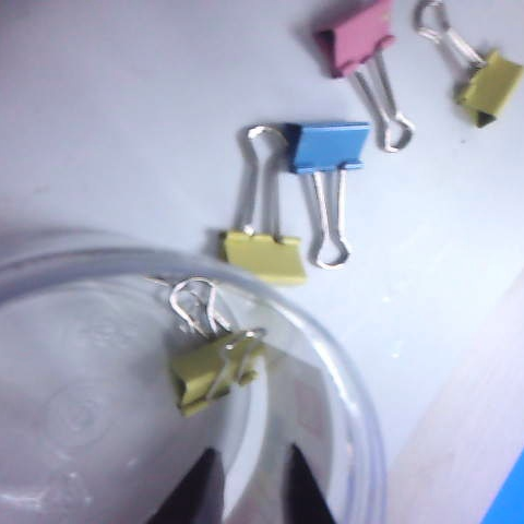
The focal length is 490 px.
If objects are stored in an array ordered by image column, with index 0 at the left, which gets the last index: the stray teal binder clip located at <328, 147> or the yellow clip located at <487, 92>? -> the yellow clip
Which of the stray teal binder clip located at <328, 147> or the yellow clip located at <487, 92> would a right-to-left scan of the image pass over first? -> the yellow clip
